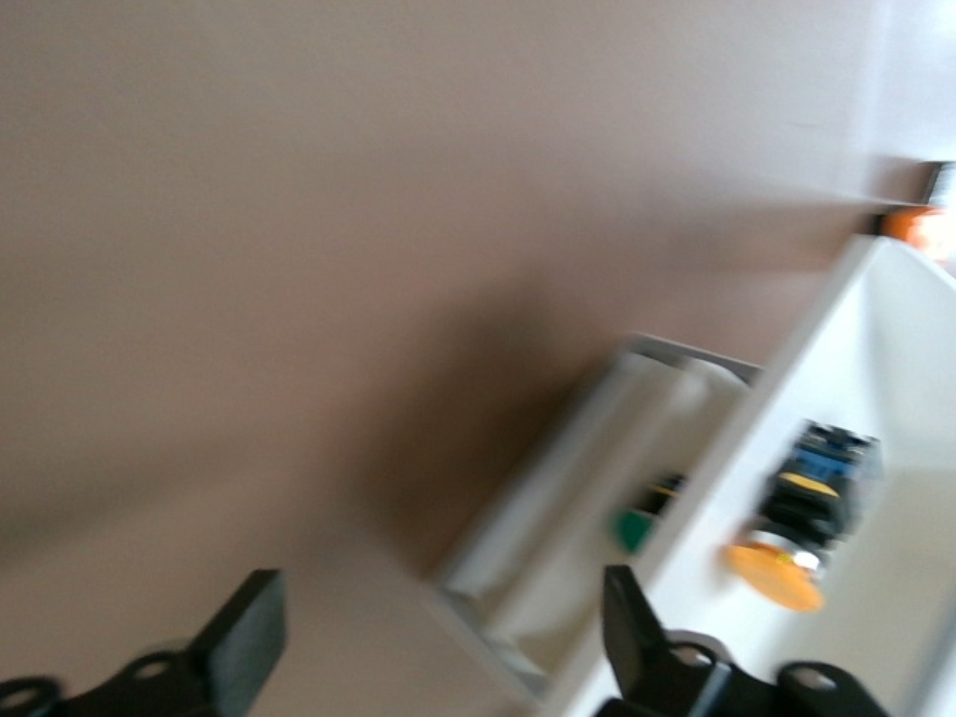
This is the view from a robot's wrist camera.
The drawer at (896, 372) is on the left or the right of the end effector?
Going by the photo, right.
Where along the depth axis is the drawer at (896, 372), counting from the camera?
That's 333 mm.
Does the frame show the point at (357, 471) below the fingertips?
No.
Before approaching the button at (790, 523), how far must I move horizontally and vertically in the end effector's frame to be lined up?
The gripper should go 160 mm right and 25 mm down.
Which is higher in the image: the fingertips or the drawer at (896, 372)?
The drawer at (896, 372) is higher in the image.
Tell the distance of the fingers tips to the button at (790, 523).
That's about 198 mm.
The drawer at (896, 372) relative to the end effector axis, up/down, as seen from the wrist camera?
Moving 43 mm up aligns it.
